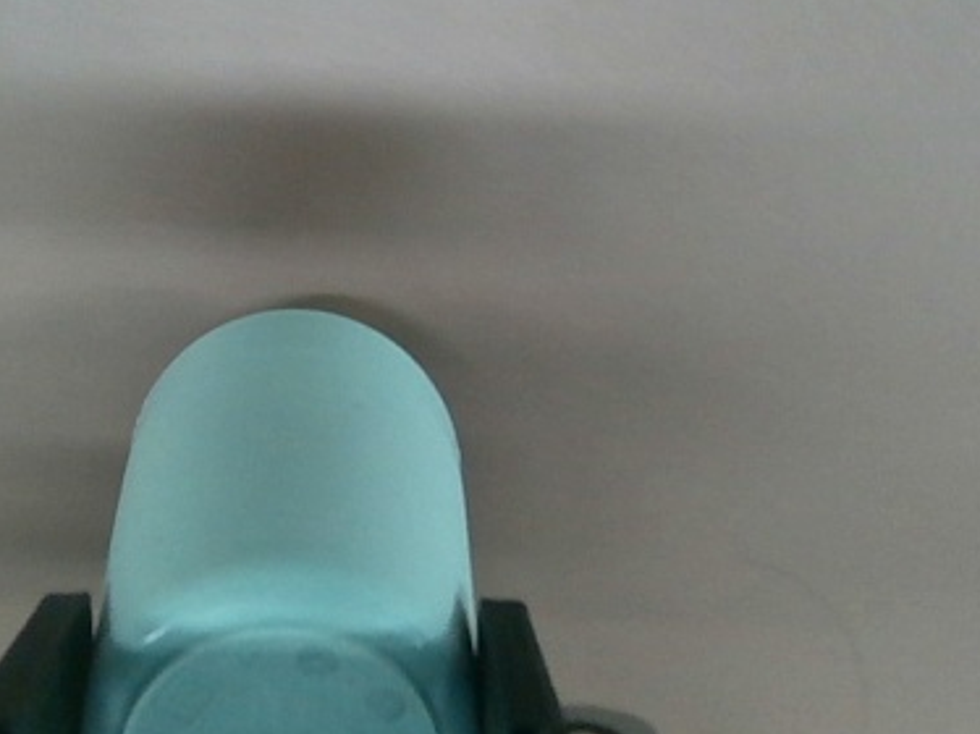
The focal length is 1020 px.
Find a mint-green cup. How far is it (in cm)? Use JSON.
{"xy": [279, 730], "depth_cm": 13.8}
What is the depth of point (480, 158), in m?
0.237
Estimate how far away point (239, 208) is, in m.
0.237
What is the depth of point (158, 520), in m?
0.158
